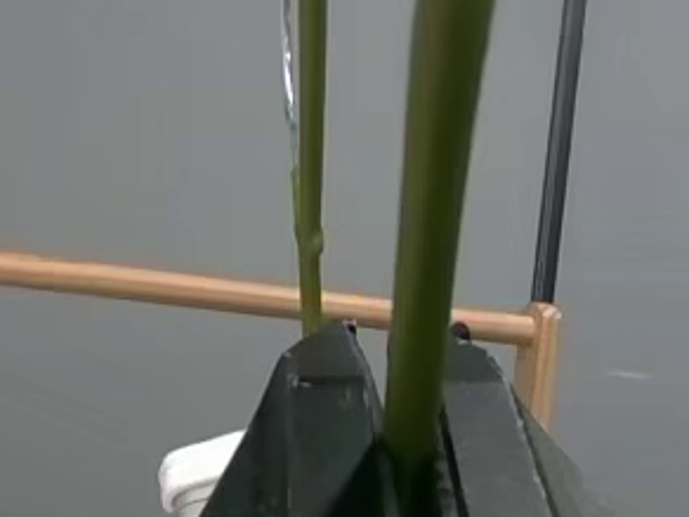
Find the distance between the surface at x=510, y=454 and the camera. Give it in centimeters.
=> 7.2 centimeters.
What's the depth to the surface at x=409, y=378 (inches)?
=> 2.9 inches.
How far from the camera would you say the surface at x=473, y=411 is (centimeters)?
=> 7.6 centimeters.
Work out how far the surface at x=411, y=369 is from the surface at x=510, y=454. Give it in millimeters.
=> 10 millimeters.
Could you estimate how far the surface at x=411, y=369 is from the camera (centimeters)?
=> 7.3 centimeters.
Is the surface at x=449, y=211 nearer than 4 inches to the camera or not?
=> Yep.
